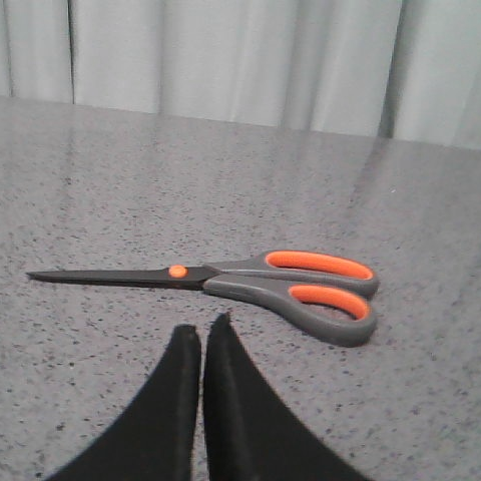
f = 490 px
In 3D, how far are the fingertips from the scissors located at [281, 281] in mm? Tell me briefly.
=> The scissors located at [281, 281] are 171 millimetres away.
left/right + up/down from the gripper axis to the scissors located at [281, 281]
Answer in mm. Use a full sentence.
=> It's 46 millimetres to the right and 59 millimetres down in the gripper's frame.
